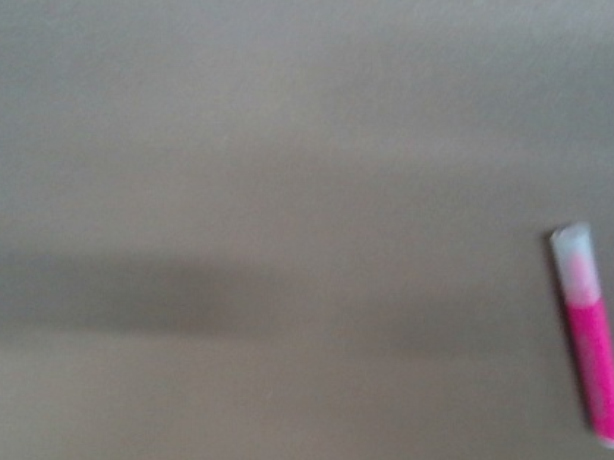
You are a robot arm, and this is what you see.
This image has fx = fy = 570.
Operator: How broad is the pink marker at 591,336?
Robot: 18 mm
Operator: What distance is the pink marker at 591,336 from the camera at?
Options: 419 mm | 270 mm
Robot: 270 mm
